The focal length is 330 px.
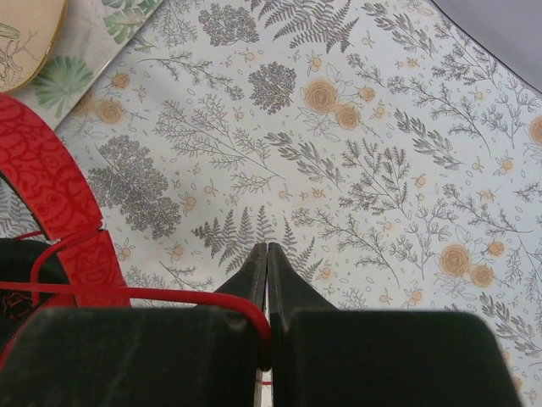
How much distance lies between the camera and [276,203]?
1.311 feet

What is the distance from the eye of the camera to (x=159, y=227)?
0.391m

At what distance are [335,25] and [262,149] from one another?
0.179 metres

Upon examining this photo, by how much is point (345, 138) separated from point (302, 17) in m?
0.157

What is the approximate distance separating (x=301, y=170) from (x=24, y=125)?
286mm

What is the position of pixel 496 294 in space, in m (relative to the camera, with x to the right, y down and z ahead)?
(0.284, 0.110, 0.415)

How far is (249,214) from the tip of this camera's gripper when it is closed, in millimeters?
250

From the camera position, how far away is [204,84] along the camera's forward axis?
1.298ft

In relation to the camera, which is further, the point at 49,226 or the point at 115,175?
the point at 115,175

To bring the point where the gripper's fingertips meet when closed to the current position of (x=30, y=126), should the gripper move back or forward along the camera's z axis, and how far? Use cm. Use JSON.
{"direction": "forward", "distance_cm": 1.9}

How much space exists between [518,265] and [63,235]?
0.492m

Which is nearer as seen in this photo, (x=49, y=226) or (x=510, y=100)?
(x=49, y=226)

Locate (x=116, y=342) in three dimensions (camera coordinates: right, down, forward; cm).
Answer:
(-1.5, 1.3, 3.2)

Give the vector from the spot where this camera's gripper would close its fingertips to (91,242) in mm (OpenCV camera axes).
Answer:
(-90, -1, 19)

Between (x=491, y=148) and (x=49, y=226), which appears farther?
(x=491, y=148)

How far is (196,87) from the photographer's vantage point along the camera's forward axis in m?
0.395

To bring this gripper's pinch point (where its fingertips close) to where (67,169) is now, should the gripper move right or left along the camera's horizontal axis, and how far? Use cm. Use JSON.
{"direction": "left", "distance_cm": 10.4}

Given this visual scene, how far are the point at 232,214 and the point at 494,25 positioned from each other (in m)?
0.396

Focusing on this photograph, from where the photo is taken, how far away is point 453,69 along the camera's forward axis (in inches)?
16.32

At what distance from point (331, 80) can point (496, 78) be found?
21.3 centimetres

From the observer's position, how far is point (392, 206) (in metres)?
0.408

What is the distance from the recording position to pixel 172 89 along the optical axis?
0.393 meters

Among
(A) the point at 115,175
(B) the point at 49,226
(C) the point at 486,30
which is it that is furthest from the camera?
(C) the point at 486,30

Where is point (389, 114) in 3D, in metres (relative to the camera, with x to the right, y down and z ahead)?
(0.145, -0.114, 0.409)

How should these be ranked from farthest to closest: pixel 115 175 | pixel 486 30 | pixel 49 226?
pixel 486 30 > pixel 115 175 > pixel 49 226

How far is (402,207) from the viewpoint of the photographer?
409mm

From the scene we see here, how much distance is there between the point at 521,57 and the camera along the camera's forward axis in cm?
41.4
